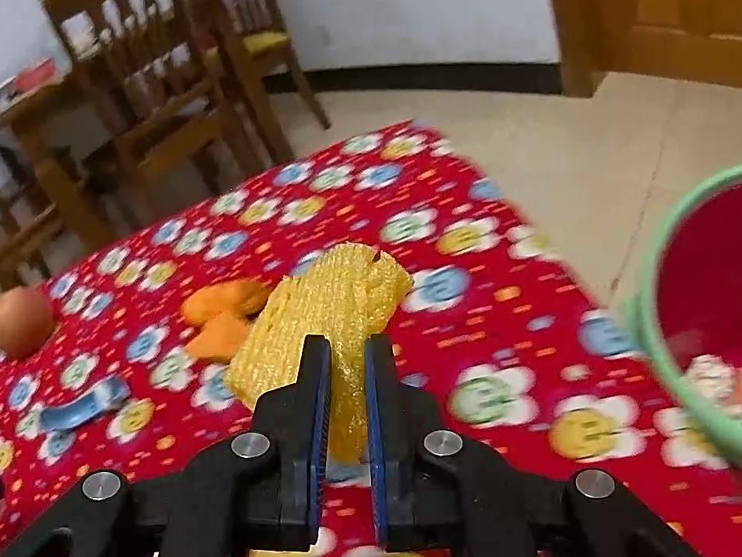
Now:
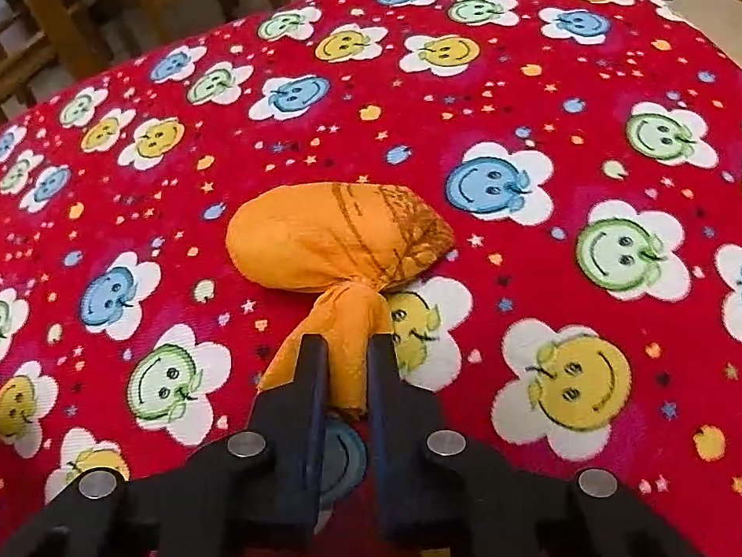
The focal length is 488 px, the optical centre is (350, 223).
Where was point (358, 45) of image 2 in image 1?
[262, 212]
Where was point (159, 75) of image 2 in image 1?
[158, 238]
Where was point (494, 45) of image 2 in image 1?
[331, 200]
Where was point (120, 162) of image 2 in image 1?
[142, 288]
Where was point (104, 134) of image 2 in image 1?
[130, 275]
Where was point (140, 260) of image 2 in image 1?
[156, 328]
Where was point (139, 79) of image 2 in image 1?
[147, 241]
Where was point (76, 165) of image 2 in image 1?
[115, 292]
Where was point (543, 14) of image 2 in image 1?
[364, 174]
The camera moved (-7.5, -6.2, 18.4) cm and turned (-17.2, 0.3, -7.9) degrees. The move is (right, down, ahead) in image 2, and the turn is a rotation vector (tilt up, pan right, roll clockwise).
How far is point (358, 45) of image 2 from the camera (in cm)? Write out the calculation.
Same point in image 1: (262, 212)
Lens distortion: too large to triangulate
Depth: about 23.6 cm
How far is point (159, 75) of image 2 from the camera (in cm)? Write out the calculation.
Same point in image 1: (158, 238)
Lens distortion: too large to triangulate
Depth: about 27.1 cm
